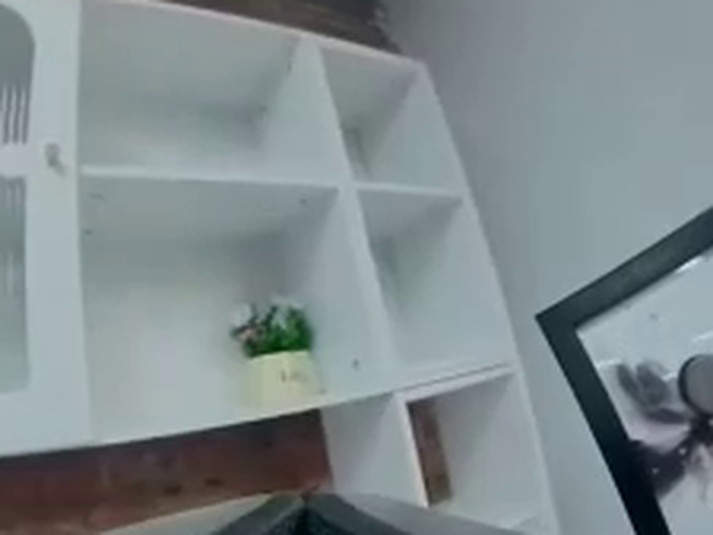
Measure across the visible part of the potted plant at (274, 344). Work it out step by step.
Physical span: about 16.2 cm
Opposite edges: (266, 304), (286, 403)
Span in the image = sqrt((286 - 266)^2 + (403 - 304)^2) = 101 px
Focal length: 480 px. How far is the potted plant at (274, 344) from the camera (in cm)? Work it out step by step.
Distance = focal length * physical span / span in the image = 480 * 16.2 / 101 = 77.0 cm
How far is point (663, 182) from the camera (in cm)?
84.9
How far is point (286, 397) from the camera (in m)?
0.729
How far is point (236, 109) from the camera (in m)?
0.992
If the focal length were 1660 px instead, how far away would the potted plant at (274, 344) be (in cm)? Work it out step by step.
Distance = focal length * physical span / span in the image = 1660 * 16.2 / 101 = 266.3 cm
